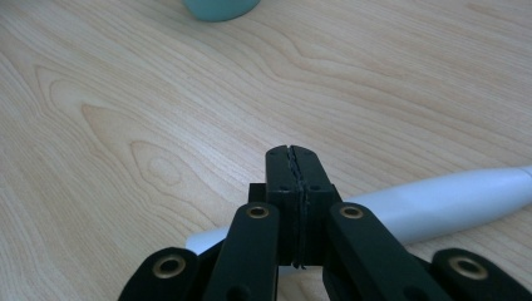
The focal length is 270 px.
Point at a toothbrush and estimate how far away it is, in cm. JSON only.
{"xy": [427, 208], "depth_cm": 9.8}
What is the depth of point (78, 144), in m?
0.174
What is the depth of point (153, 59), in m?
0.207
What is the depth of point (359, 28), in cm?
19.8
